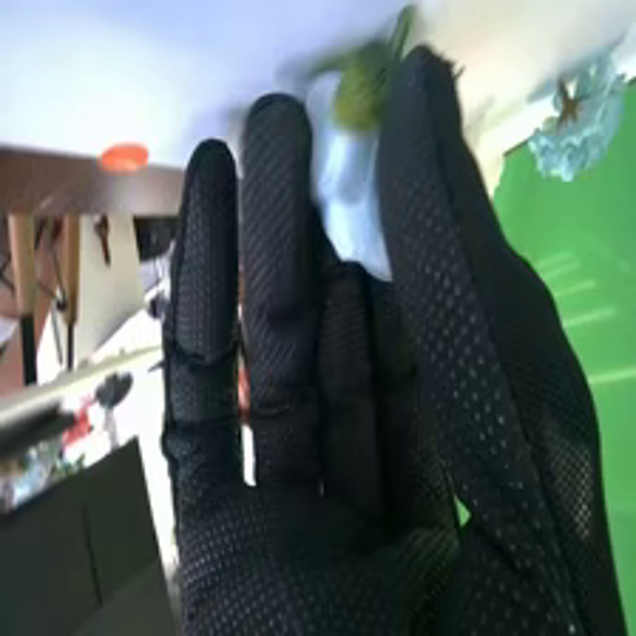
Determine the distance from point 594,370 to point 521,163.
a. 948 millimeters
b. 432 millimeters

b

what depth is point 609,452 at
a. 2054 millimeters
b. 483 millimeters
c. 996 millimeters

c

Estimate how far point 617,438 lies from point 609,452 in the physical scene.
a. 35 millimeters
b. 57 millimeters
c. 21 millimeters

a

